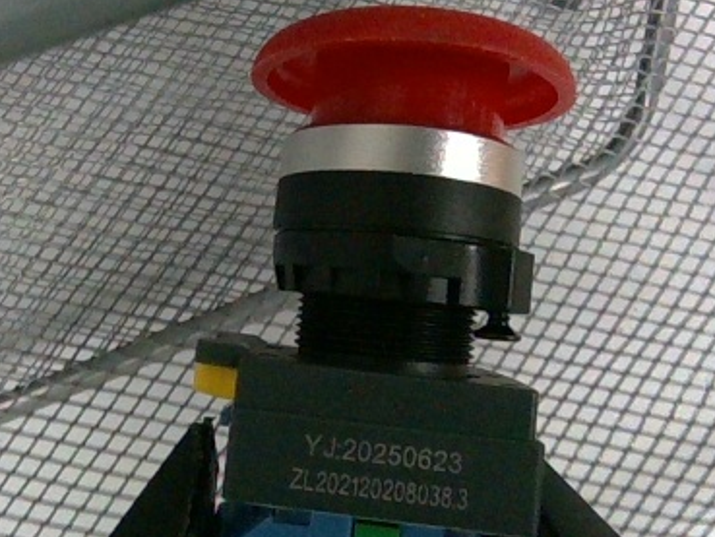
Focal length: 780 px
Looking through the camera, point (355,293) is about 79 millimeters away.
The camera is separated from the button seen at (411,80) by 81 millimeters.
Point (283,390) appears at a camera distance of 78 millimeters.
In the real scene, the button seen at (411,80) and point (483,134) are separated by 10 millimeters, point to point.
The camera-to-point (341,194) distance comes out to 80 millimeters.
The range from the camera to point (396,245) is 78 millimeters.
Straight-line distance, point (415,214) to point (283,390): 22 millimeters.
